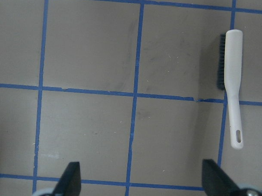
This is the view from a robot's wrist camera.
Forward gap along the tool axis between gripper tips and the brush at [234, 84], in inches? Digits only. 12.3
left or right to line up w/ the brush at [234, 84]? right
